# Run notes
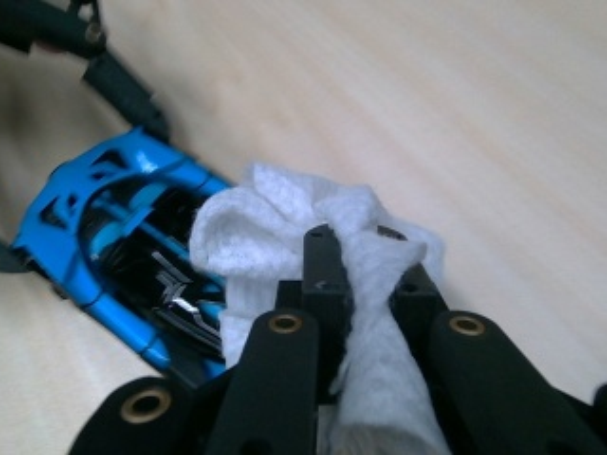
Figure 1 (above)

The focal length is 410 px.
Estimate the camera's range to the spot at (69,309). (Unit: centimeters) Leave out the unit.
15.8
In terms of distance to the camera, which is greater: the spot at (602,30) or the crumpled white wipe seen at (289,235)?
spot at (602,30)
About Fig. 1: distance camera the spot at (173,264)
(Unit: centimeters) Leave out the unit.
13.7
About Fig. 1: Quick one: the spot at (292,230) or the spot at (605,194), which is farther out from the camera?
spot at (605,194)
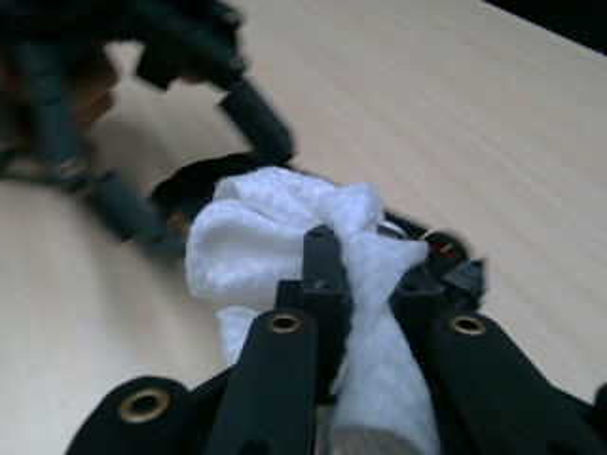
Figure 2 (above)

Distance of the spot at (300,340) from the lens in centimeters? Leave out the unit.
6.4
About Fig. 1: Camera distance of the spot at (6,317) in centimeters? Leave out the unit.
15.9
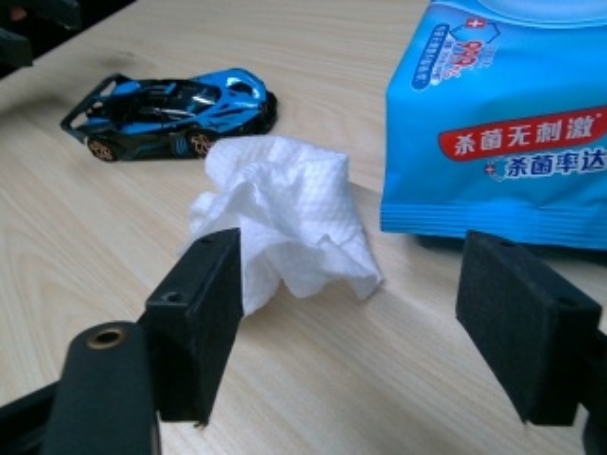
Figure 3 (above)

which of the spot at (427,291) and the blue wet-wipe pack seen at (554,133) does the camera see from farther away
spot at (427,291)
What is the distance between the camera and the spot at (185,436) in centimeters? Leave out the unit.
14.7
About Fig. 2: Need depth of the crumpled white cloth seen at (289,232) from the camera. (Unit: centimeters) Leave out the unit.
9.4
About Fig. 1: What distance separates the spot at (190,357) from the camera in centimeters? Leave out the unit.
11.1
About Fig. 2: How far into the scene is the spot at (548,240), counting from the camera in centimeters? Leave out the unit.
21.7
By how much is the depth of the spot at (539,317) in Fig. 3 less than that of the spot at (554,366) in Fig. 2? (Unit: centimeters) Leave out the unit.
10.0
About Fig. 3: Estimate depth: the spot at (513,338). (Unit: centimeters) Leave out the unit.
7.6
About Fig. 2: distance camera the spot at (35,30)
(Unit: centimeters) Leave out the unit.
14.3
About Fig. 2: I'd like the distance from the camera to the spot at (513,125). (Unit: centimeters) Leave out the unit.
29.3
